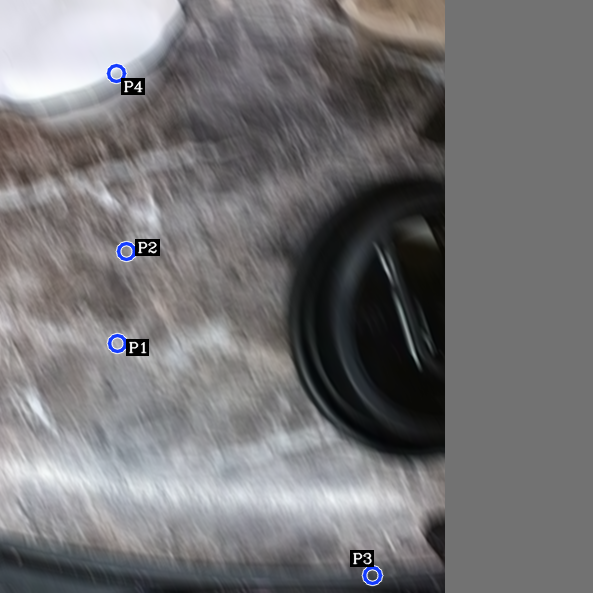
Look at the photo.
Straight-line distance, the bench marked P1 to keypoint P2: 5.0 cm.
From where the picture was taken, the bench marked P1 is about 22.8 cm away.
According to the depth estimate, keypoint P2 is 23.5 cm from the camera.
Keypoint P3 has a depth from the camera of 20.9 cm.
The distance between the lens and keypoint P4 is 24.1 cm.
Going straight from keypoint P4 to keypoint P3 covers 34.0 cm.
